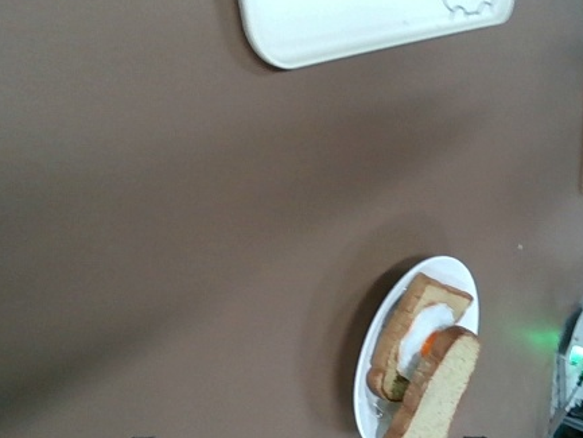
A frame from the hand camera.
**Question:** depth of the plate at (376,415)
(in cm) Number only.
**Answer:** 53.0

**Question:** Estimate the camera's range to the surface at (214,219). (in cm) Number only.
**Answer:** 38.1

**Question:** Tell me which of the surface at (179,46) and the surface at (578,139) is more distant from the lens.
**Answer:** surface at (578,139)

